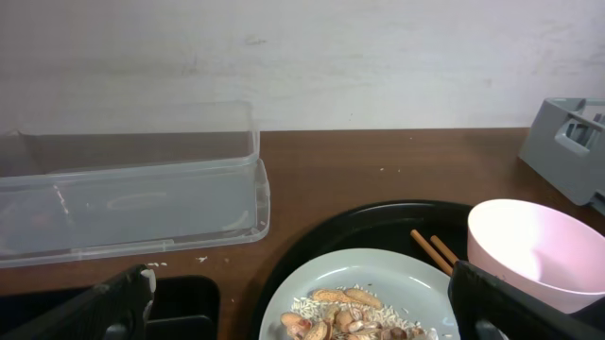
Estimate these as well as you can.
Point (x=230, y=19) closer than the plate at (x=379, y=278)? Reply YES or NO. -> NO
